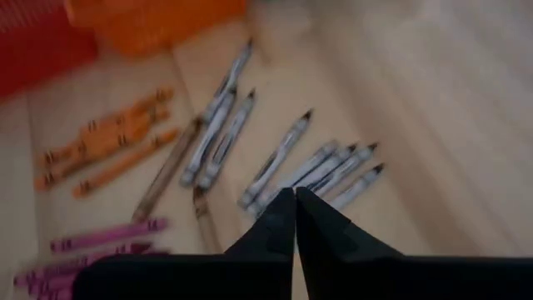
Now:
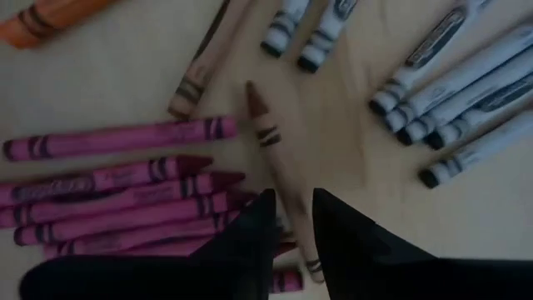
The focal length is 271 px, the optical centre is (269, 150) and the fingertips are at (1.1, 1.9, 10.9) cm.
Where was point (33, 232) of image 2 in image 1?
[47, 297]
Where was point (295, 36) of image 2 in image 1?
[196, 176]
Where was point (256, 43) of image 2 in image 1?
[177, 183]
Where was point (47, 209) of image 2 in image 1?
[58, 280]
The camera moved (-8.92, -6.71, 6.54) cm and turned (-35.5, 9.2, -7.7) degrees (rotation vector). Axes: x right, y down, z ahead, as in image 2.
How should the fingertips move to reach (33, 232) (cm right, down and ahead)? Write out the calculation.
In image 1: (47, 297)
Lens distortion: small
With the camera's turn undone = (47, 297) rotated by (35.5, -9.2, 7.7) degrees = (-16, 90)
Parallax in y = 90 - 232 = -142 px
Pixels from centre = 90 - 150 = -60 px
Depth = (focal length * move down - pixels from centre * move ahead) / parallax = (271 * (-6.71) - (-60) * 6.54) / (-142) = (-1818.41 - (-392.4)) / (-142) = -1426.01 / (-142) = 10.0 cm
Right of the camera = (x - centre x) * depth / focal length = (33 - 269) * 10.0 / 271 = -8.7 cm
Down from the camera = (y - centre y) * depth / focal length = (232 - 150) * 10.0 / 271 = 3.0 cm
From the fingertips = (right, down, depth) - fingertips = (-8.7, 3.0, 10.0) - (1.1, 1.9, 10.9) = (-9.8, 1.1, -0.9) cm
Between the fingers? no
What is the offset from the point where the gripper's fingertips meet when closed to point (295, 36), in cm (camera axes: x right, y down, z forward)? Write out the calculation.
In image 1: (196, 176)
Lens distortion: small
With the camera's turn undone = (196, 176) rotated by (35.5, -9.2, 7.7) degrees = (138, -28)
Parallax in x = 138 - 295 = -157 px
Pixels from centre = 138 - 269 = -131 px
Depth = (focal length * move right - pixels from centre * move ahead) / parallax = (271 * (-8.92) - (-131) * 6.54) / (-157) = (-2417.32 - (-856.74)) / (-157) = -1560.58 / (-157) = 9.9 cm
Right of the camera = (x - centre x) * depth / focal length = (295 - 269) * 9.9 / 271 = 0.9 cm
Down from the camera = (y - centre y) * depth / focal length = (36 - 150) * 9.9 / 271 = -4.2 cm
From the fingertips = (right, down, depth) - fingertips = (0.9, -4.2, 9.9) - (1.1, 1.9, 10.9) = (-0.2, -6.1, -1.0) cm
Between the fingers? no
